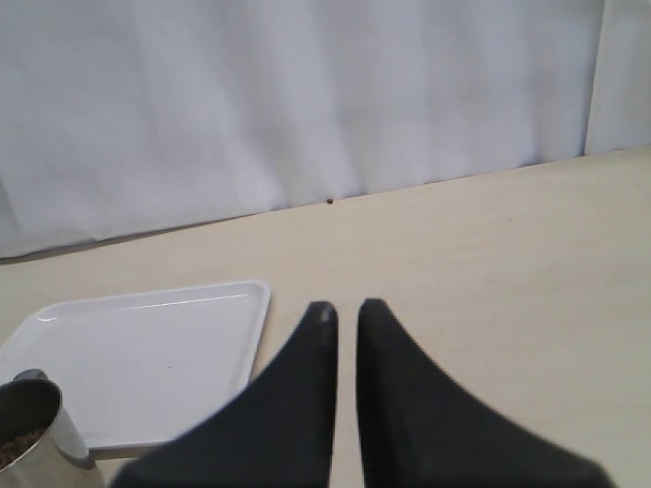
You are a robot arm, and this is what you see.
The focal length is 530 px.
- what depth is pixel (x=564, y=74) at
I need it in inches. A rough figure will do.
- ~25 inches
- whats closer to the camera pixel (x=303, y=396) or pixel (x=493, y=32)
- pixel (x=303, y=396)
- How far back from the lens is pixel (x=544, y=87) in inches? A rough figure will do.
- ~25 inches
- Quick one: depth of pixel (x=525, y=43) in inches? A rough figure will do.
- ~24 inches
